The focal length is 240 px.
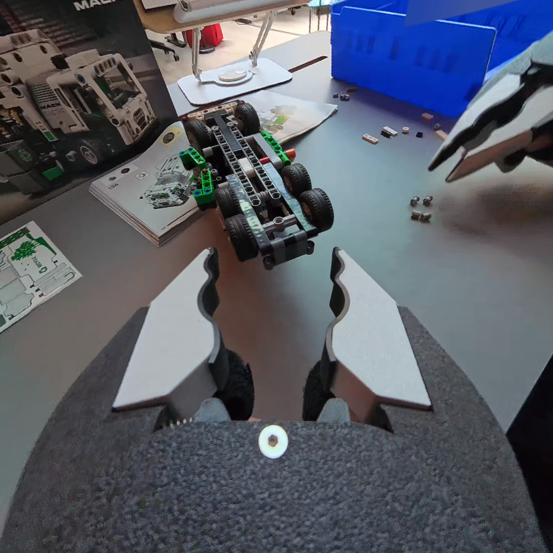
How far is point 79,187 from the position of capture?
0.35 meters

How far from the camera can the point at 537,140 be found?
0.22m

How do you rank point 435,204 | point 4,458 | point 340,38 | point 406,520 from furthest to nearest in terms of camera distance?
1. point 340,38
2. point 435,204
3. point 4,458
4. point 406,520

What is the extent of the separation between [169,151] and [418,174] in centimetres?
35.4

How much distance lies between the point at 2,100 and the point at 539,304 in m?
0.57

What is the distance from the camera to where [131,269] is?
0.26m

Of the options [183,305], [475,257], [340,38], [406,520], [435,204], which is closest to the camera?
[406,520]

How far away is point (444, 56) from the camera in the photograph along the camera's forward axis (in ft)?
1.10

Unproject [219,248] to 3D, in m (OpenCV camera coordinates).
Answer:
(-0.064, -0.031, 0.265)

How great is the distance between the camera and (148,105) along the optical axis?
1.174 ft

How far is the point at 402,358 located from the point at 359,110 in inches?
18.48

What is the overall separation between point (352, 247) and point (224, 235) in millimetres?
143

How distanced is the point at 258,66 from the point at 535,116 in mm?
553

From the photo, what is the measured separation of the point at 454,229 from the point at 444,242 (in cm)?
2.4

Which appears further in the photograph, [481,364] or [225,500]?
[481,364]

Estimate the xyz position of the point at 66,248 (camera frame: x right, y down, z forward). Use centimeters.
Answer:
(-24.8, -3.4, 28.2)

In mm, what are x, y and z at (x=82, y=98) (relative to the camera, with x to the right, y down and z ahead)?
(-247, -227, 303)

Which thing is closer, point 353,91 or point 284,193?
point 284,193

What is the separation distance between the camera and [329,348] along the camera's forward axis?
0.07 m

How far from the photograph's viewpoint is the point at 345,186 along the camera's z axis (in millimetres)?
305

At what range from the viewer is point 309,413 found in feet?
0.57

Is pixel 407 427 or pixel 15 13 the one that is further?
pixel 15 13

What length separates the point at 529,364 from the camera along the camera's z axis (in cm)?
17.9
